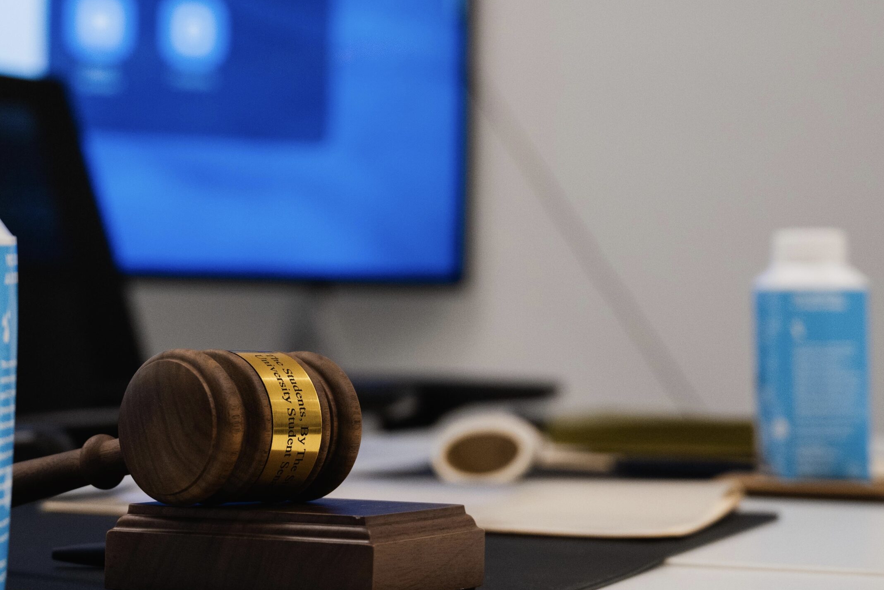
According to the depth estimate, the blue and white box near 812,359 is 3.5 ft from the camera.
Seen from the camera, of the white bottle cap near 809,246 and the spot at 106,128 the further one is the spot at 106,128.
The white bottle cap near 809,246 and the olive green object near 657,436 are 0.6 ft apart.
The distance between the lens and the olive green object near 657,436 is 4.0 ft.
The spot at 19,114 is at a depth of 4.0 ft.
